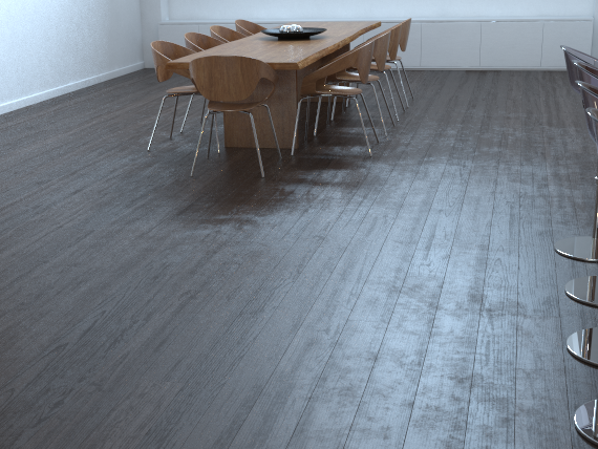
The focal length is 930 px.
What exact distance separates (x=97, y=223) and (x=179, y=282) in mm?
1216

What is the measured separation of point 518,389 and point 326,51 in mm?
4596

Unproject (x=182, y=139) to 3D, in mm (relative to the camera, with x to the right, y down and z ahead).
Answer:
(-991, -722, 7893)

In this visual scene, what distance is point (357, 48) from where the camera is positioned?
7.38 metres

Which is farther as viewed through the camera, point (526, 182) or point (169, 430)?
point (526, 182)

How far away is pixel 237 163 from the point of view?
22.7 ft

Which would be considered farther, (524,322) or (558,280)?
(558,280)

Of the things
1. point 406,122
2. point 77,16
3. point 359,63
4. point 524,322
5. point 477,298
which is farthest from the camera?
point 77,16

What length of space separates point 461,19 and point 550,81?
1.58m

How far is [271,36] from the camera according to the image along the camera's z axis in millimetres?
8599

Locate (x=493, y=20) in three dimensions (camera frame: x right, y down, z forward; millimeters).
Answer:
(2392, -2506, 11643)

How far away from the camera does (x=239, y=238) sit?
200 inches

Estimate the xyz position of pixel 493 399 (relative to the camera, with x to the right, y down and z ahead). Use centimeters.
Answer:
(67, 60, 320)

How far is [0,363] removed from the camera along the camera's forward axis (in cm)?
355

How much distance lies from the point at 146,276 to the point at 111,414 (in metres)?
1.44

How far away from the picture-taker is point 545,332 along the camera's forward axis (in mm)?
3756

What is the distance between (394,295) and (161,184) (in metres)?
2.62

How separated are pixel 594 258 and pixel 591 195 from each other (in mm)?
1320

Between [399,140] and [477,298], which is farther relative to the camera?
[399,140]

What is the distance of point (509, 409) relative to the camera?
3121 mm

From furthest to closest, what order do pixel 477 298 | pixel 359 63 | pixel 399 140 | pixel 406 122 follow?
pixel 406 122 > pixel 399 140 > pixel 359 63 > pixel 477 298

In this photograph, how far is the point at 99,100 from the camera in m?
10.2

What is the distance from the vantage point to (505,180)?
6.22 meters
